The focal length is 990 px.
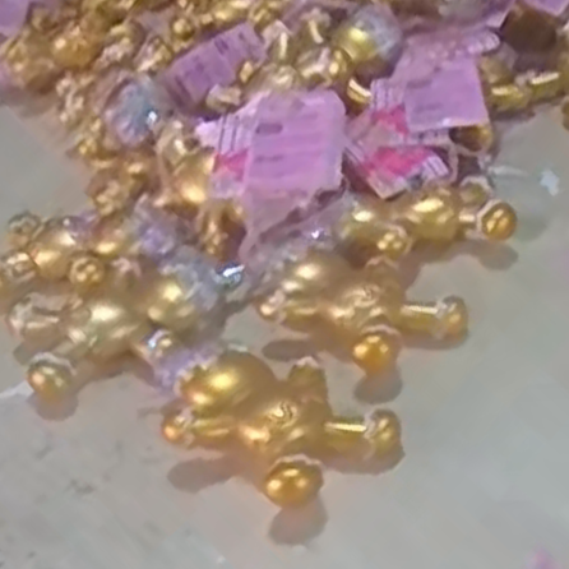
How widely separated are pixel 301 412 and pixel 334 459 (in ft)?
0.08

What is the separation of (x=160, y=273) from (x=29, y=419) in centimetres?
10.4

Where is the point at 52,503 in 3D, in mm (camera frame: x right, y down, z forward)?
(-105, 99, 450)

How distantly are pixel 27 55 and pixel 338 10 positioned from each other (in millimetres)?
246

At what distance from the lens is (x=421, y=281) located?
0.55m

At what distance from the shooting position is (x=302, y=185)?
560mm

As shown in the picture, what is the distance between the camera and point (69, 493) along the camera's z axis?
1.486 ft

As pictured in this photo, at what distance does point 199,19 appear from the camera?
2.517 ft

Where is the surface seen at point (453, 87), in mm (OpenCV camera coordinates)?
(105, -121, 622)

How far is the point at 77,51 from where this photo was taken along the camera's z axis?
785 millimetres

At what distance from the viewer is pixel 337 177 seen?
0.56 meters

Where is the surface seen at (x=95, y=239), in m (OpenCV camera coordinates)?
(-0.109, -0.025, 0.584)

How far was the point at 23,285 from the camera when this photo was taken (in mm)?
583

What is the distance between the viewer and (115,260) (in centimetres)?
56.6

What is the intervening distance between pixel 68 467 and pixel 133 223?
16.0 cm

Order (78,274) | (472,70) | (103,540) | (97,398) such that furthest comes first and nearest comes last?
(472,70)
(78,274)
(97,398)
(103,540)

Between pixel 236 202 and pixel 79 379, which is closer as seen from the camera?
pixel 79 379

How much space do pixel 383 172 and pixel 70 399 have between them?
0.734ft

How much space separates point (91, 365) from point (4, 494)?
0.08 metres

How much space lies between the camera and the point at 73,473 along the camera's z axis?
1.516 ft

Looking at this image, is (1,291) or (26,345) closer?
(26,345)

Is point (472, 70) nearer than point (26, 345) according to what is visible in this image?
No

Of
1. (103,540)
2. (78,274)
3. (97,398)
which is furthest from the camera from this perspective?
(78,274)
